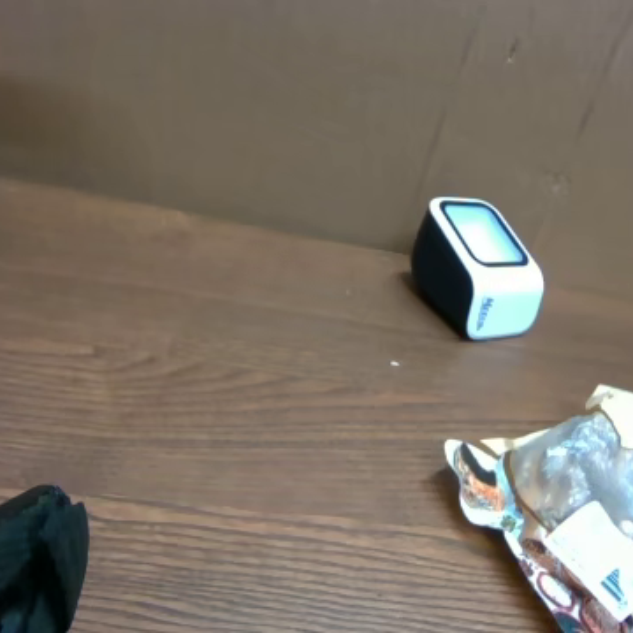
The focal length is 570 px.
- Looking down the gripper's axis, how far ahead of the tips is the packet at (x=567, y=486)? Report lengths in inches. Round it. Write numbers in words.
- seven inches
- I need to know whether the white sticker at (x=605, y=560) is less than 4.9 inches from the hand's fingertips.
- no
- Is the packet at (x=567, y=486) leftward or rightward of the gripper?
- right
